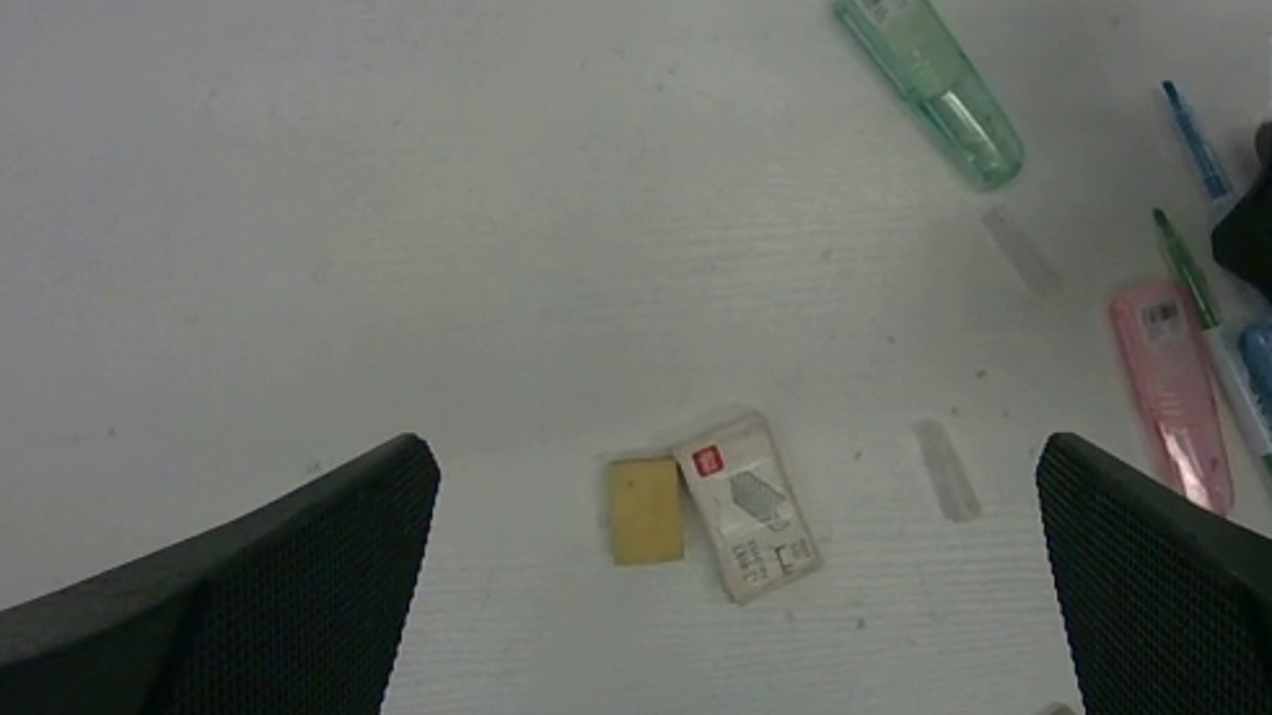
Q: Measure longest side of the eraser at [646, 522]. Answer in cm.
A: It comes to about 3.2 cm.
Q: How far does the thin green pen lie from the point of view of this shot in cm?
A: The camera is 35.2 cm from the thin green pen.
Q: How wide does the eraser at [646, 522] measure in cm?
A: 2.1 cm or so.
